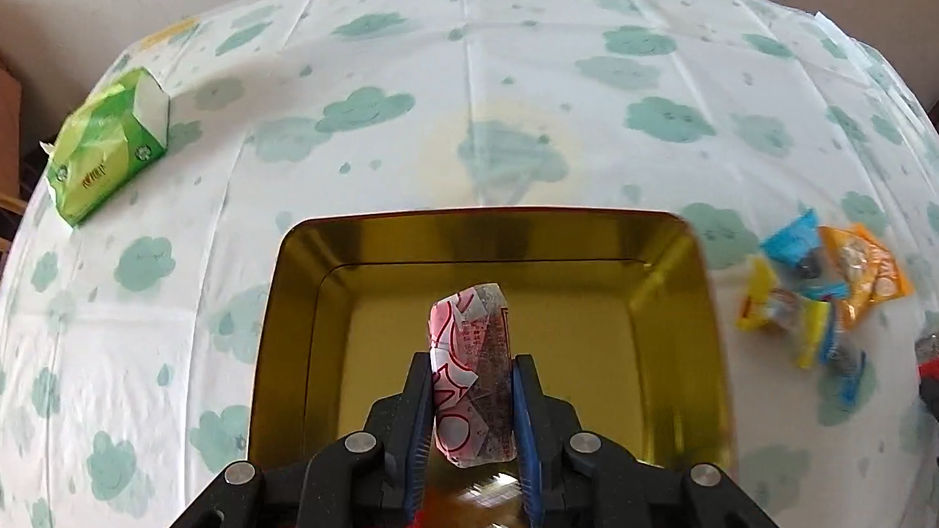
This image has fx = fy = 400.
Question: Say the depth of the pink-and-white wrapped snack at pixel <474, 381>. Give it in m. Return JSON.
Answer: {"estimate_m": 0.10}

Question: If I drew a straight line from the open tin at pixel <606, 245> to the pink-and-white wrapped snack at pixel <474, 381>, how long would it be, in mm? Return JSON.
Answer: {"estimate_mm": 107}

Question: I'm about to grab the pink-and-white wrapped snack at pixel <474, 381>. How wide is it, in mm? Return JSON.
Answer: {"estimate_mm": 21}

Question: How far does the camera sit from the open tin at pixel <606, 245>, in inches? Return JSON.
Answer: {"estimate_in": 7}

